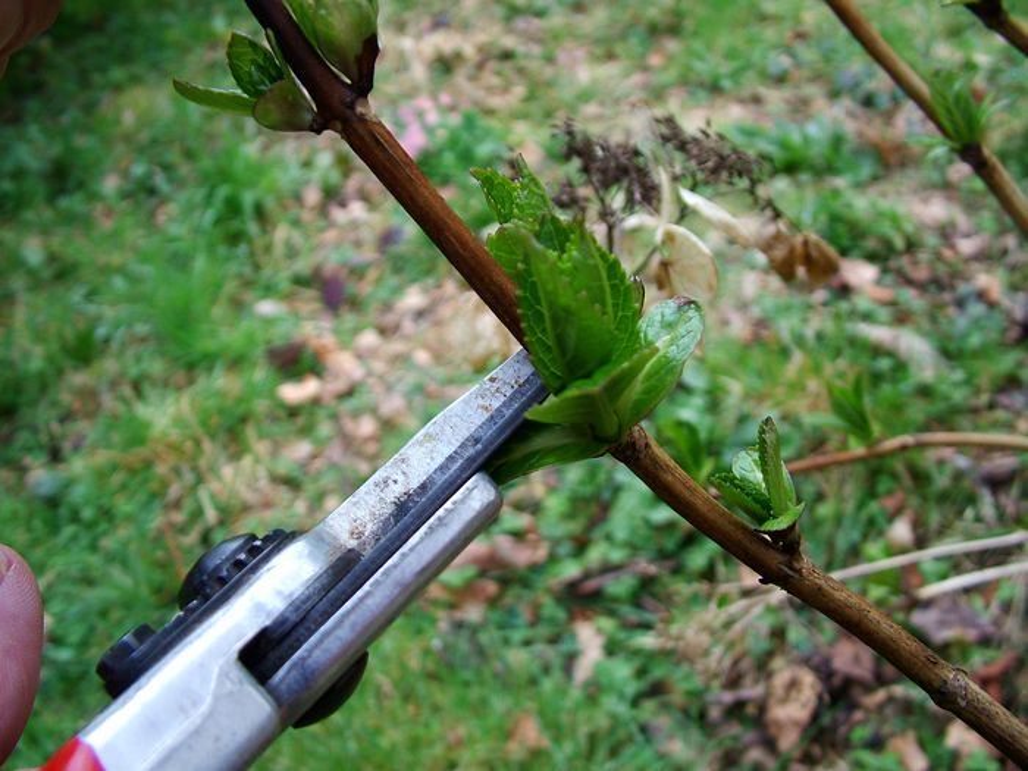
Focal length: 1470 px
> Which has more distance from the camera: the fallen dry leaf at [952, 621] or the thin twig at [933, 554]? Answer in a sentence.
The fallen dry leaf is deeper.
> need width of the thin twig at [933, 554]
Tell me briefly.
roughly 0.4cm
